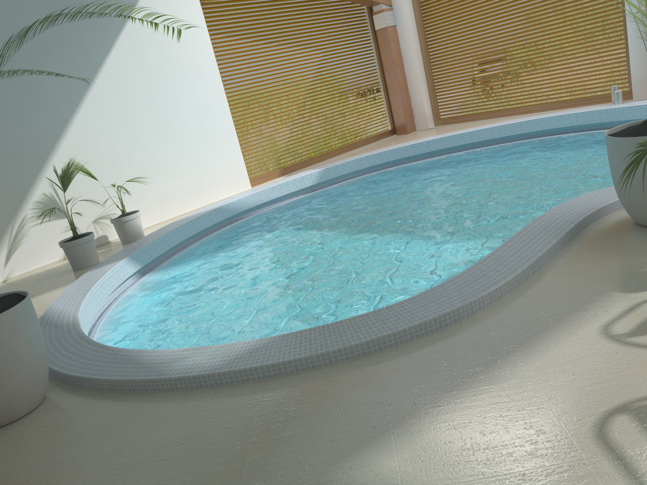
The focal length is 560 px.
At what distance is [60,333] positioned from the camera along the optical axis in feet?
14.1

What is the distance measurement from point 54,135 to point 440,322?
20.8 ft

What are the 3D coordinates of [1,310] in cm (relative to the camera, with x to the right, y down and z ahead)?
(-181, 38, 315)

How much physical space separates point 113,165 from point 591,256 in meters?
6.57

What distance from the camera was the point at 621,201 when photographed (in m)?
3.83

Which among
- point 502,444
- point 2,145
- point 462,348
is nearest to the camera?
point 502,444

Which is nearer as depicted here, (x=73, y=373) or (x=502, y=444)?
(x=502, y=444)

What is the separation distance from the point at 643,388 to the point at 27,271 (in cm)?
719

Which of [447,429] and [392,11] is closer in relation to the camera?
[447,429]

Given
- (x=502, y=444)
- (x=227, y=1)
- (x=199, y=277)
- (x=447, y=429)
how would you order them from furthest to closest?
1. (x=227, y=1)
2. (x=199, y=277)
3. (x=447, y=429)
4. (x=502, y=444)

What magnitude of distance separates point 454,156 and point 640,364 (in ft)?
24.6

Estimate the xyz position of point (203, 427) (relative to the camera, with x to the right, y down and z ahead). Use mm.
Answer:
(-576, 888, 2684)

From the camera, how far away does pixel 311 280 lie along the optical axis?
5151 millimetres

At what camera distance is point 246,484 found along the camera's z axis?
2.21 m

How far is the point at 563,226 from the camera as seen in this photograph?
3.93 m

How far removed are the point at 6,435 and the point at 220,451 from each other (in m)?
1.45

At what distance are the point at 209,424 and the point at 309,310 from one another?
6.10 feet

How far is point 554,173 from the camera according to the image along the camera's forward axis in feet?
22.2

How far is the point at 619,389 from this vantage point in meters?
2.22

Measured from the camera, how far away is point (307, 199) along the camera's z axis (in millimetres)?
8978

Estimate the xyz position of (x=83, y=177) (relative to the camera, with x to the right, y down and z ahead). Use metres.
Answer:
(-3.31, -0.90, 7.71)

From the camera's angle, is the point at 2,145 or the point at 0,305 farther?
the point at 2,145

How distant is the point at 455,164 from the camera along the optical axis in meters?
8.79
